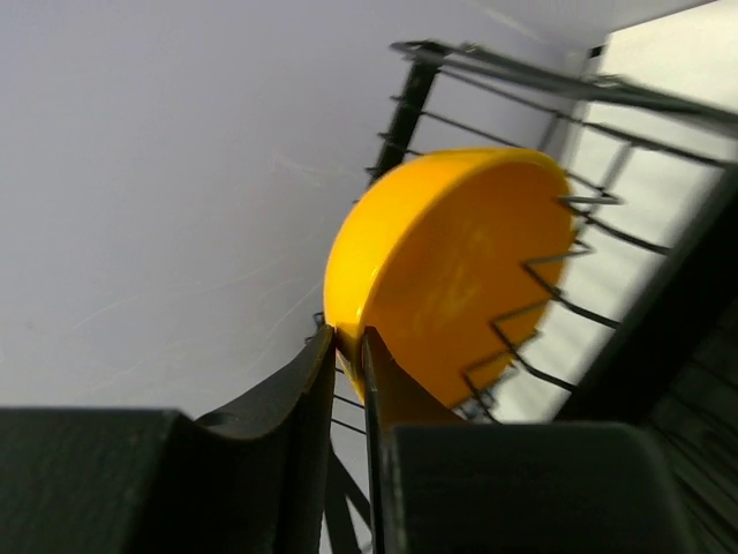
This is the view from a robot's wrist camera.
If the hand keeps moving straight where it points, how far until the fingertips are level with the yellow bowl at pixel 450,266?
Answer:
Approx. 4.9 centimetres
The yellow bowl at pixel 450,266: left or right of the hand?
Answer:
Right
